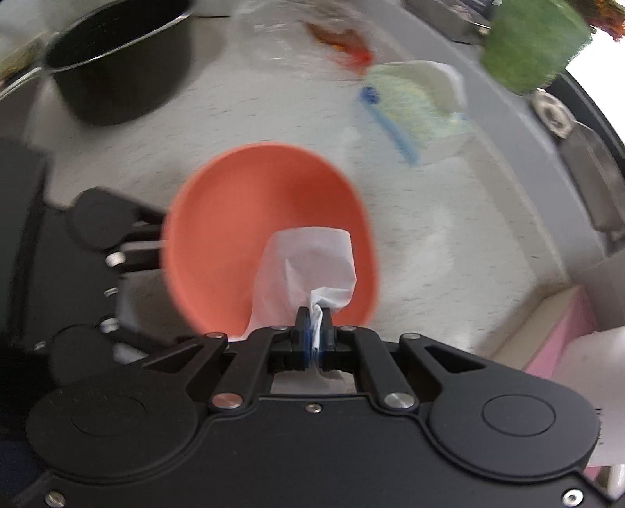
Question: Is the surface at <188, 280> more than 8 cm from where the picture was taken?
[a] No
[b] Yes
Answer: [b] Yes

Question: Camera distance of the surface at <131, 178>?
[a] 25 cm
[b] 12 cm
[c] 6 cm
Answer: [a] 25 cm

Question: What distance is the surface at <151, 143> from the camera at?
[a] 56 cm
[b] 27 cm
[c] 117 cm
Answer: [b] 27 cm

Question: the depth at the surface at <247, 65>?
[a] 34 cm
[b] 20 cm
Answer: [a] 34 cm

Question: Which of these two is further from the camera: the surface at <148, 386>, the surface at <280, 67>?
[a] the surface at <280, 67>
[b] the surface at <148, 386>
Answer: [a] the surface at <280, 67>

Question: What's the depth to the surface at <305, 124>?
[a] 15 cm
[b] 31 cm
Answer: [b] 31 cm

